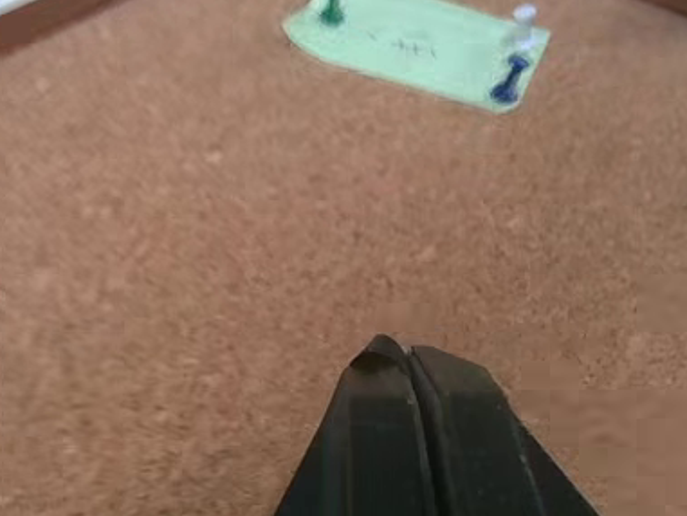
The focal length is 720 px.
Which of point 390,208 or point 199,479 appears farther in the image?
point 390,208

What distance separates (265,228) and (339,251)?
0.73 inches

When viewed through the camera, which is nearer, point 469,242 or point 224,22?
point 469,242

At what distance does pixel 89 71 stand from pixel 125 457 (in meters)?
0.127

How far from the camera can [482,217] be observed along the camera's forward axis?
17.5cm

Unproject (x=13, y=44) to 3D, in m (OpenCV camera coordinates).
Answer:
(-0.099, -0.064, 0.217)

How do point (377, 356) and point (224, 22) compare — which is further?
point (224, 22)

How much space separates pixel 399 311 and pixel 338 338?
1.5cm

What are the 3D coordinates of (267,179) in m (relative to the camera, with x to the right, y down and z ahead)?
(-0.019, -0.019, 0.181)

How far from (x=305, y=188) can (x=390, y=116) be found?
0.127 ft

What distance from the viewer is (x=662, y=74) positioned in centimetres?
22.3

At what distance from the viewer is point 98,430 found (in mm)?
130

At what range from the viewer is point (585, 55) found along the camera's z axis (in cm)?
22.9

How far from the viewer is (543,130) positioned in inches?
7.87

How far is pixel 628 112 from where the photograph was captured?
0.208 m

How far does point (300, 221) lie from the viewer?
17.1cm

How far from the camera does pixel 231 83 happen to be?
209 mm

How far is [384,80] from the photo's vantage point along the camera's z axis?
0.214 metres

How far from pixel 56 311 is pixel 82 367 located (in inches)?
0.64

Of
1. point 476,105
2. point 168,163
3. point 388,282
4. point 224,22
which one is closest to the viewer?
point 388,282

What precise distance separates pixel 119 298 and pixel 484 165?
0.321ft

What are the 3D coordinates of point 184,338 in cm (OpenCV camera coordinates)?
(-3.3, 1.7, 14.6)

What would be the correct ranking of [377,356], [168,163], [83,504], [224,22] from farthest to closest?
[224,22]
[168,163]
[83,504]
[377,356]
